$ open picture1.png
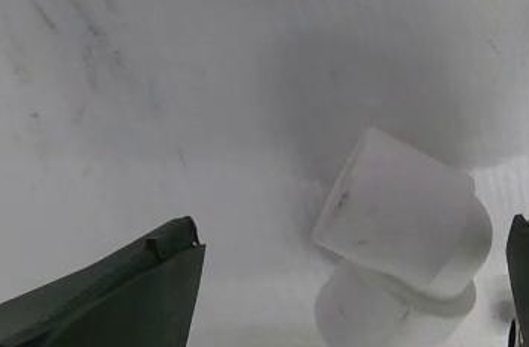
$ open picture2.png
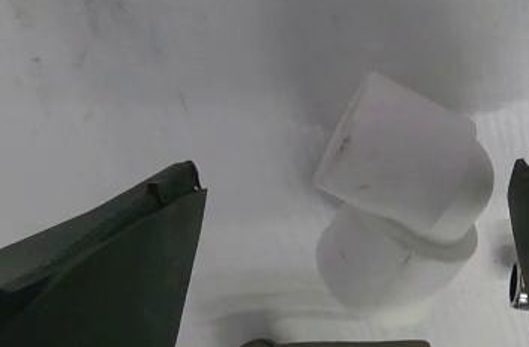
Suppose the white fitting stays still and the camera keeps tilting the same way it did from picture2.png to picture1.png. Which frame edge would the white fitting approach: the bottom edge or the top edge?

the bottom edge

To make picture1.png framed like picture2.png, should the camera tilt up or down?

down

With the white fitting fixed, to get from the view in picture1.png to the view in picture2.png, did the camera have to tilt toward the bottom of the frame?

yes

